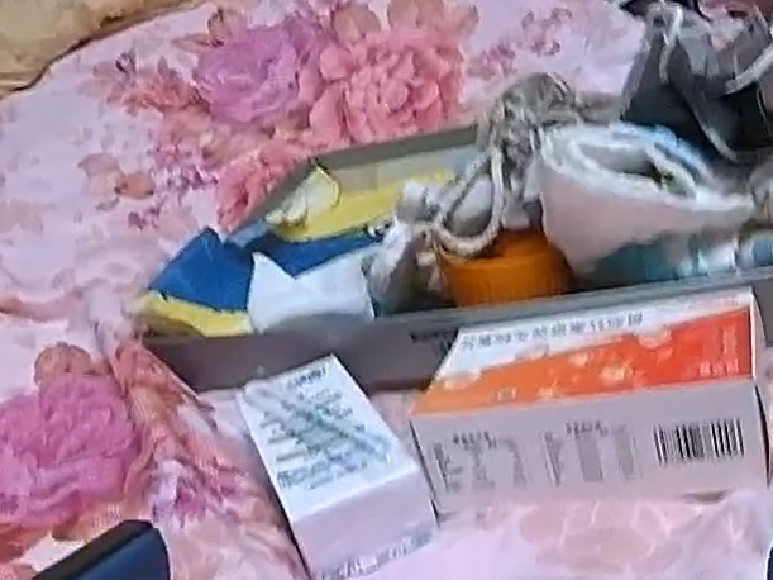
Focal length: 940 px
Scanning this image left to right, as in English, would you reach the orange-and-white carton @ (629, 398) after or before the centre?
after
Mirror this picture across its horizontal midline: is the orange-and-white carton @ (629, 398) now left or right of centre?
right
